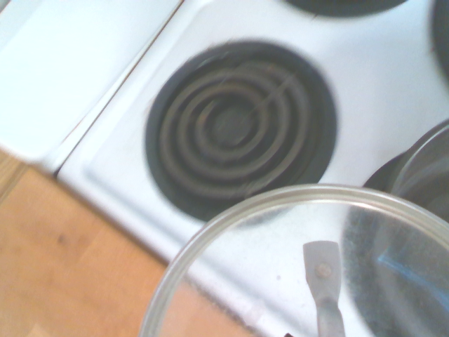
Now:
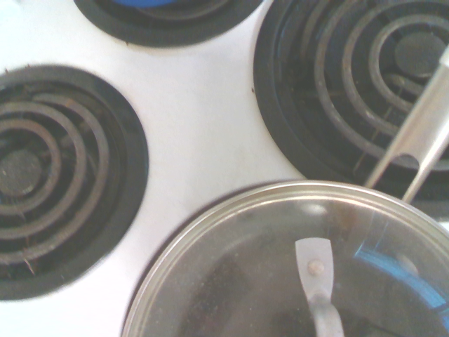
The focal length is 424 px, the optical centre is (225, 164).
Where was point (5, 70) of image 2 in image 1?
[212, 45]
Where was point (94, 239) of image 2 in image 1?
[300, 177]
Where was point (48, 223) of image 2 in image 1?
[262, 164]
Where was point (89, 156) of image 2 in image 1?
[290, 111]
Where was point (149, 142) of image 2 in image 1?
[339, 99]
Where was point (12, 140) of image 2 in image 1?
[224, 100]
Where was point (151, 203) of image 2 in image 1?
[345, 148]
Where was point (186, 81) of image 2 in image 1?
[369, 46]
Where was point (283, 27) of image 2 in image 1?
out of view
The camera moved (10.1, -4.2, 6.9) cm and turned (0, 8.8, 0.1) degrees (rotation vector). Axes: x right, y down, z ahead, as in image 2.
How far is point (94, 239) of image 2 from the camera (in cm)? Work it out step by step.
Same point in image 1: (300, 177)
Lens distortion: small
Without the rotation = (300, 177) rotated by (0, -8.8, -0.1) degrees = (234, 177)
Shift in x = 234 - 94 = 140 px
Pixels from centre = 234 - 225 = 9 px
Depth = (focal length * move right - pixels from centre * move ahead) / shift = (424 * 10.1 - 9 * 6.9) / 140 = (4282.4 - 62.1) / 140 = 4220.3 / 140 = 30.1 cm
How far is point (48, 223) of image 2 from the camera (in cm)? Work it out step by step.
Same point in image 1: (262, 164)
Lens distortion: small
Without the rotation = (262, 164) rotated by (0, -8.8, -0.1) degrees = (197, 164)
Shift in x = 197 - 48 = 149 px
Pixels from centre = 197 - 225 = -28 px
Depth = (focal length * move right - pixels from centre * move ahead) / shift = (424 * 10.1 - (-28) * 6.9) / 149 = (4282.4 - (-193.2)) / 149 = 4475.6 / 149 = 30.0 cm
